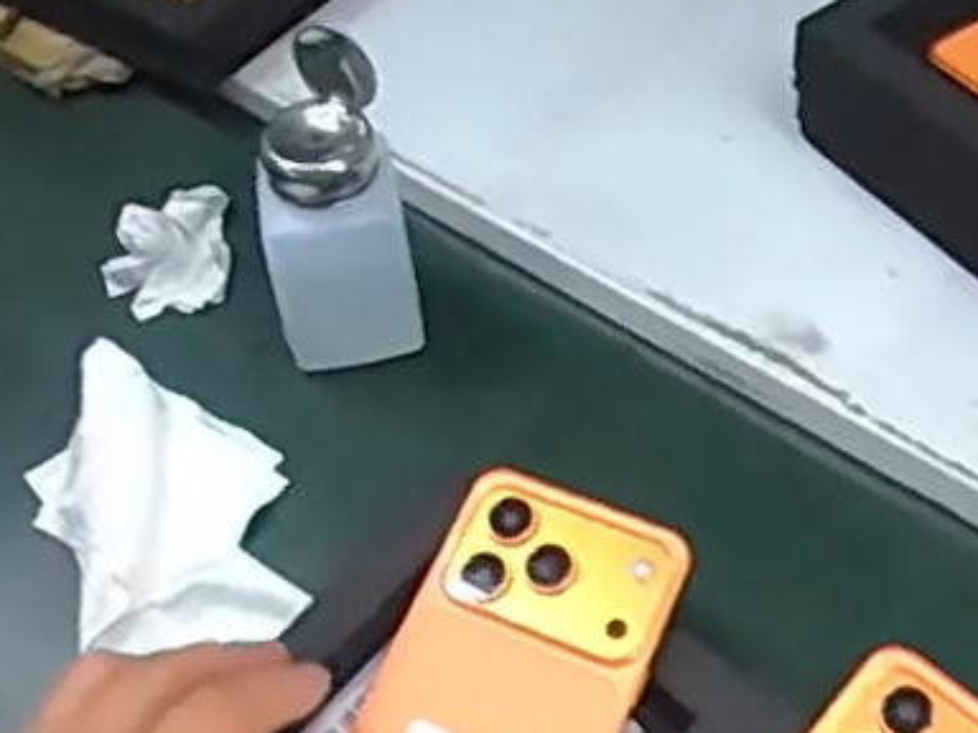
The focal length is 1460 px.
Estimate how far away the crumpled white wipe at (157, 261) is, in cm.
60.0
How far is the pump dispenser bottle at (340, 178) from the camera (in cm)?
53.1
